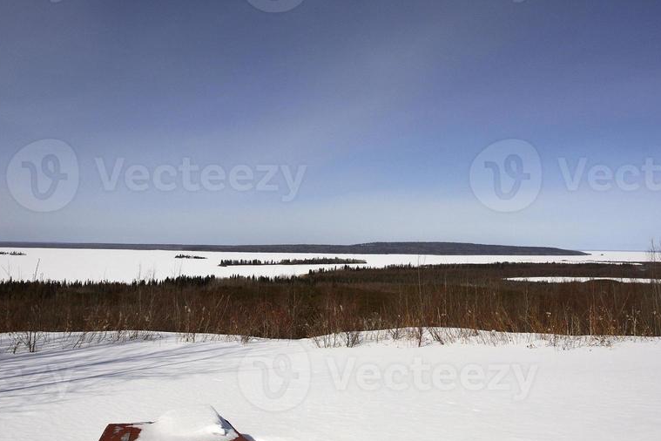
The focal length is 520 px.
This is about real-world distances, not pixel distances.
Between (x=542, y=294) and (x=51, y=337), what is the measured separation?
16243 mm

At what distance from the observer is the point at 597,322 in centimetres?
940

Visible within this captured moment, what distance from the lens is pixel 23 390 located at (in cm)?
472

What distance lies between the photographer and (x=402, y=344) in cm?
808

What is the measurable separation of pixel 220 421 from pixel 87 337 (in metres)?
6.62

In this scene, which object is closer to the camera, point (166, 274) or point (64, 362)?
point (64, 362)

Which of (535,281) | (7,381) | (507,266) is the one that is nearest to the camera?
(7,381)

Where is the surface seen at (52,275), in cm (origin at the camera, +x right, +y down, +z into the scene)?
(-2002, 401, 3759)

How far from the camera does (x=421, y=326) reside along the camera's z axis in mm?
9021

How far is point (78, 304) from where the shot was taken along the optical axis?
1630 centimetres

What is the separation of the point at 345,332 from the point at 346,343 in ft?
3.11

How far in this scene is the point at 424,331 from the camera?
9.21 m

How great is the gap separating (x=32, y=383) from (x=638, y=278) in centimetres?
2783

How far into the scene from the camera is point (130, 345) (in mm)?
7806

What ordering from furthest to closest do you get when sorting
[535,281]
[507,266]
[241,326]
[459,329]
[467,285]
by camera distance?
[507,266], [535,281], [467,285], [241,326], [459,329]

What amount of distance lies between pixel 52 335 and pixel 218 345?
355 cm

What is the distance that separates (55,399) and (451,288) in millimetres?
10522

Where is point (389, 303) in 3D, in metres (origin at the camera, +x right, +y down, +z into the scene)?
(1.97, 2.73, 16.94)

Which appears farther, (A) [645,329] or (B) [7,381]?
(A) [645,329]

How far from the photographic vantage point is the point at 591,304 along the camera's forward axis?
11.1 meters

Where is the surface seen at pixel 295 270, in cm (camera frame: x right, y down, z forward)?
(-312, 462, 4756)

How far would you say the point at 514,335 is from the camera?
8.89 m
